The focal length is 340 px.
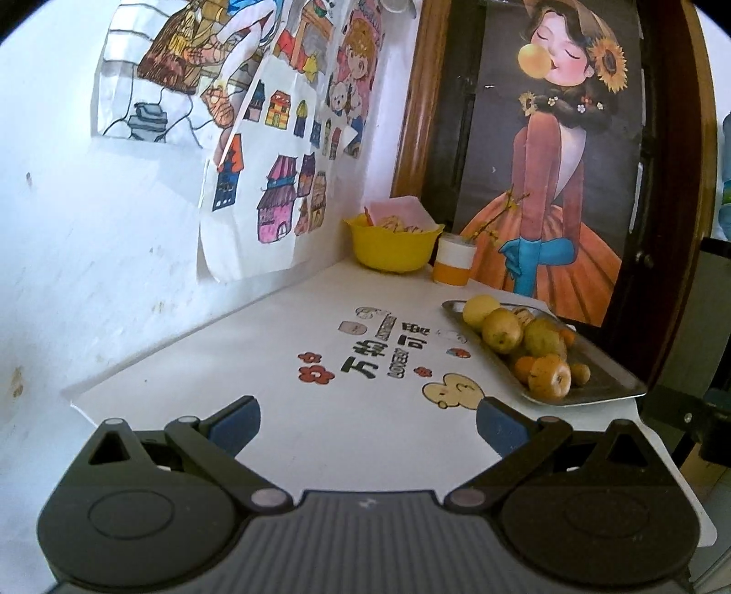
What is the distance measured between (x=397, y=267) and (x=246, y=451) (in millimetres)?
554

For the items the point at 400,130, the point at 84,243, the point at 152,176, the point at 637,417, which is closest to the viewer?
the point at 84,243

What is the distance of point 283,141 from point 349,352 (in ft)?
0.860

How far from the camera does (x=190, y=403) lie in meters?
0.210

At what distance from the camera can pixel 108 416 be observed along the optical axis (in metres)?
0.166

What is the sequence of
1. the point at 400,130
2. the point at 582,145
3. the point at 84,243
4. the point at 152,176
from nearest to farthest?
the point at 84,243 < the point at 152,176 < the point at 400,130 < the point at 582,145

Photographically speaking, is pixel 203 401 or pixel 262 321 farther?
pixel 262 321

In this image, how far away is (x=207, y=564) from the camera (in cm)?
3.6

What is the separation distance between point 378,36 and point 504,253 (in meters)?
0.727

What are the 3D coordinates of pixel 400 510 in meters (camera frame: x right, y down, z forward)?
(0.006, 0.036, 0.055)

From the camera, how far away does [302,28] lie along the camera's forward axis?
31.3cm

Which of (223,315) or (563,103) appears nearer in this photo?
(223,315)

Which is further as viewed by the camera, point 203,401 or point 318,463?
point 203,401

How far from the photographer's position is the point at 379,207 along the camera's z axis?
2.225 feet

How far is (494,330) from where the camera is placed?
0.381m

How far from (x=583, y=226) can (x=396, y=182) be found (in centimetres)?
63.0

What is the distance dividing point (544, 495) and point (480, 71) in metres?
1.170

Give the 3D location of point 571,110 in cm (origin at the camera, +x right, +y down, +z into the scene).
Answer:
(65.2, -66.1, 79.3)

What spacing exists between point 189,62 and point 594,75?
1.210m

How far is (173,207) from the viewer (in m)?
0.245

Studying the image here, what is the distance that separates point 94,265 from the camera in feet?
0.582

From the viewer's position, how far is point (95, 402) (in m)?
0.171

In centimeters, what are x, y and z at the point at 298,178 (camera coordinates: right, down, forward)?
(-9.3, -18.3, 42.0)
